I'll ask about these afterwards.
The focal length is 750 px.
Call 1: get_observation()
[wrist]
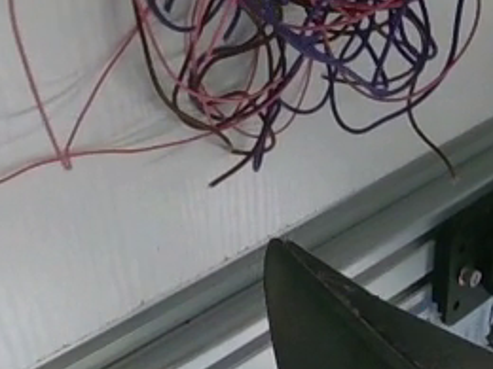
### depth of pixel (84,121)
About 0.252 m

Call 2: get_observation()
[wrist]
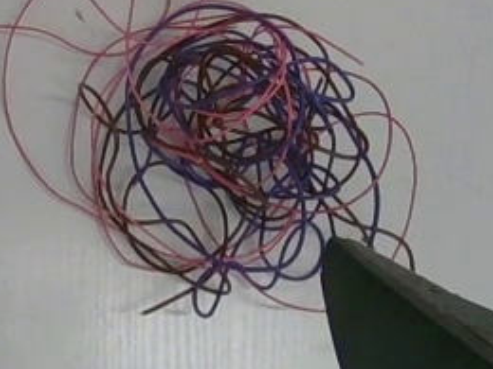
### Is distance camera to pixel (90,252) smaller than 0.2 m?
No

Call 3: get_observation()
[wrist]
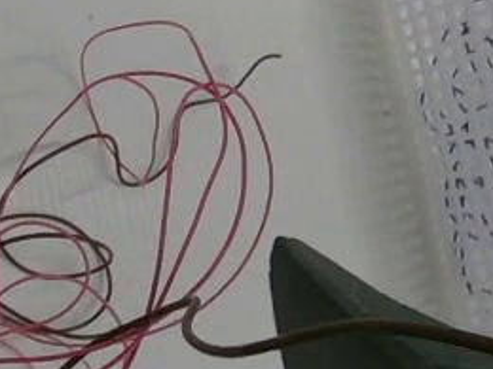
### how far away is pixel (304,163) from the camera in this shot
About 0.414 m

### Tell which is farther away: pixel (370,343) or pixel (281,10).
Pixel (281,10)

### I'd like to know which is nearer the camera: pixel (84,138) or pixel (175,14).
Pixel (84,138)

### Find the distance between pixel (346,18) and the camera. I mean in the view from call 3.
About 0.459 m

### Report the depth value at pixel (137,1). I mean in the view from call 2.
About 0.348 m

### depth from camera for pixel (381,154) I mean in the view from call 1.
About 0.381 m

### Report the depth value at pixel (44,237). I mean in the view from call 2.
About 0.312 m

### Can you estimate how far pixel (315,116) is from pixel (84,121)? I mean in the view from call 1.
About 0.119 m

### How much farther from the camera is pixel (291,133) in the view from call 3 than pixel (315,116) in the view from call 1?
0.074 m

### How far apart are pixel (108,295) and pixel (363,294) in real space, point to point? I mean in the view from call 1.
About 0.190 m

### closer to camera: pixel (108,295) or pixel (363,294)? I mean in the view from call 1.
Pixel (363,294)

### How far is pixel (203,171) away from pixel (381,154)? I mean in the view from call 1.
About 0.115 m

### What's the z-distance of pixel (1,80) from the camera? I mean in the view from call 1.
About 0.225 m

